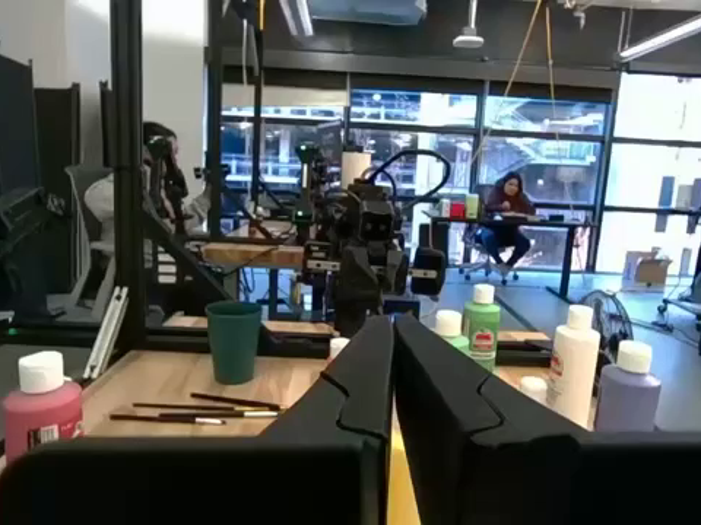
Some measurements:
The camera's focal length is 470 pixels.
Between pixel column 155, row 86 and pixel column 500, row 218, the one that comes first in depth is pixel column 155, row 86.
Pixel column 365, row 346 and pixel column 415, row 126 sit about 4.58 metres from each other.
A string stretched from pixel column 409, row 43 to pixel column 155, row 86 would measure 2.22 metres.
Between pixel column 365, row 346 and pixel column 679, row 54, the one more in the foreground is pixel column 365, row 346.
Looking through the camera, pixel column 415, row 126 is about 4.44 metres away.
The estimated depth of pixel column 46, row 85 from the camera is 2.80 metres.
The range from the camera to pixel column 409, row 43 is 4.21 metres.
